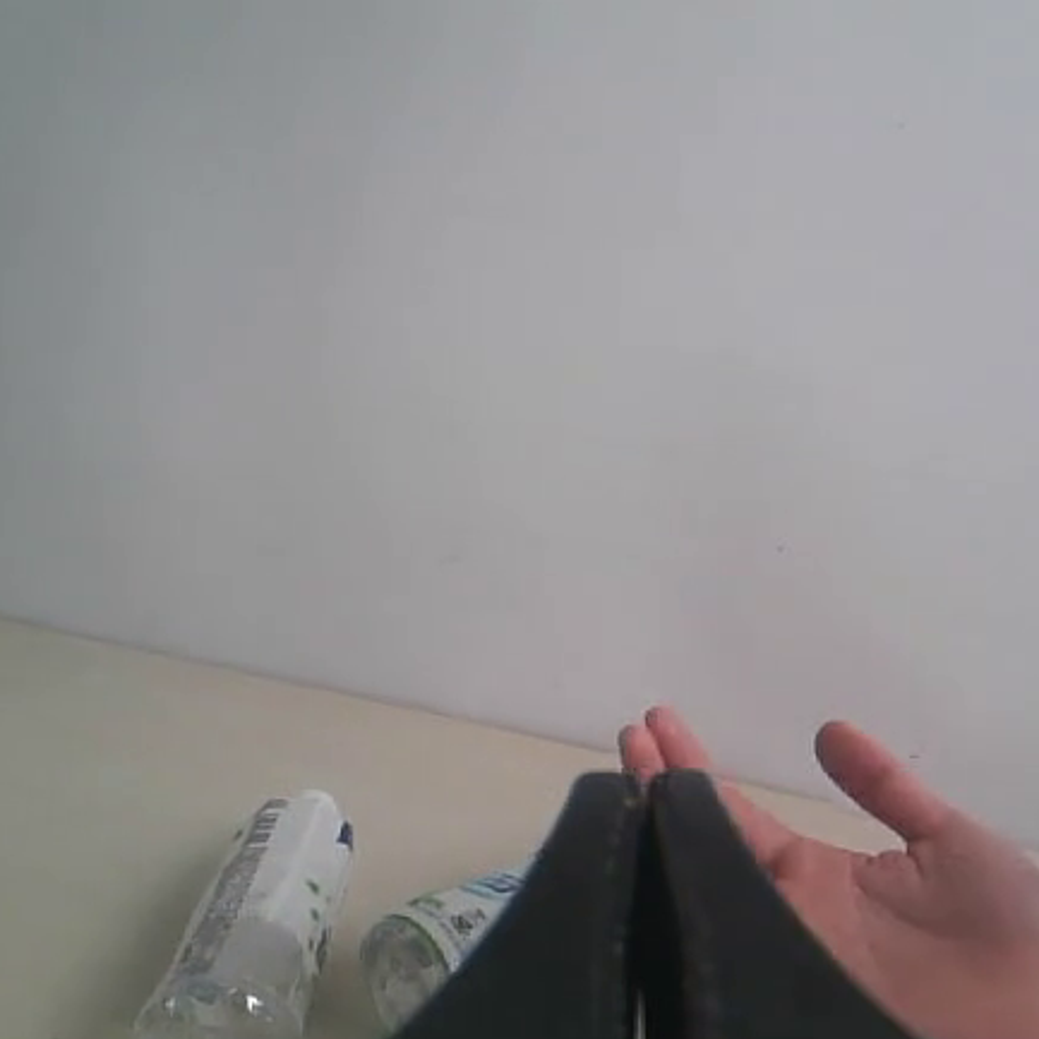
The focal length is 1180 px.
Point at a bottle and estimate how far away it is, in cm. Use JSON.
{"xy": [217, 1030], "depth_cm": 48.2}
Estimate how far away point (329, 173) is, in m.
0.789
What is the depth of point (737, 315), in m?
0.714
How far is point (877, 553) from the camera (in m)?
0.725
